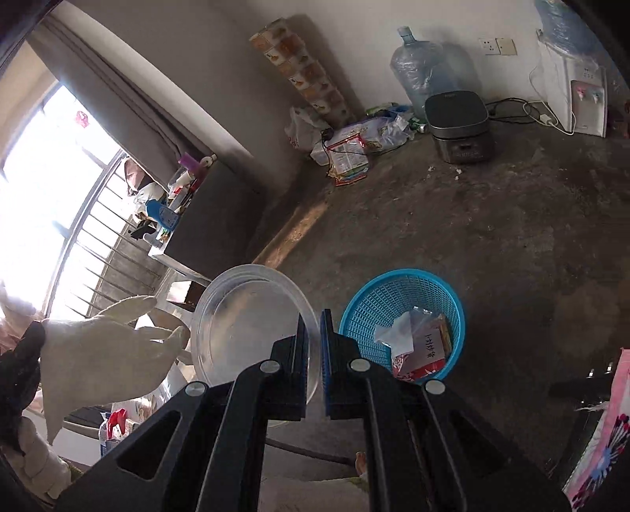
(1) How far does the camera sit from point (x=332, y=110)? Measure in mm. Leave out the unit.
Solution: 1162
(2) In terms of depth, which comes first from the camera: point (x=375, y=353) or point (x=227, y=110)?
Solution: point (x=375, y=353)
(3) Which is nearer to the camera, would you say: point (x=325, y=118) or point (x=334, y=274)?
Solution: point (x=334, y=274)
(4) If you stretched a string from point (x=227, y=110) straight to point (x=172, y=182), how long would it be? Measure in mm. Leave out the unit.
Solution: 512
